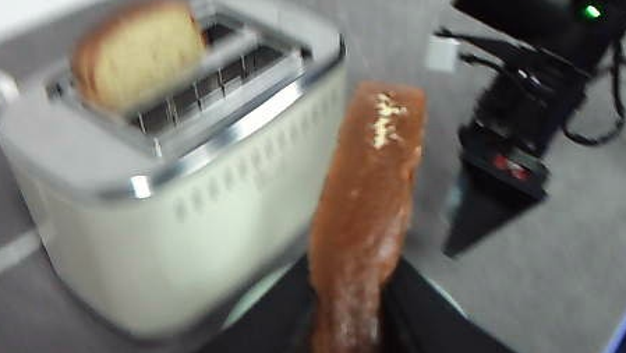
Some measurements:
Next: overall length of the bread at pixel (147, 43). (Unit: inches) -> 3.9 inches, roughly.
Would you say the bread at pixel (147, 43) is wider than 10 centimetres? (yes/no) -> No
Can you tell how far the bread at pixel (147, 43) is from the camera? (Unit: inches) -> Maybe 18.1 inches.
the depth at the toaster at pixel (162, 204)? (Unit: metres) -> Close to 0.394 metres.
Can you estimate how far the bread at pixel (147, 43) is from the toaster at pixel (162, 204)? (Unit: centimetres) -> Close to 13.1 centimetres.
